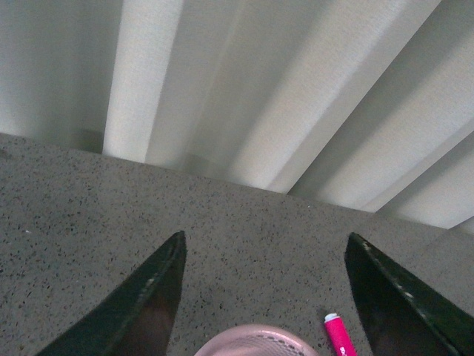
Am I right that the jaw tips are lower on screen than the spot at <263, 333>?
no
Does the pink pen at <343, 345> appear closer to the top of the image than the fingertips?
no
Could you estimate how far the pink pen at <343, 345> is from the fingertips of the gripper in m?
0.222 m
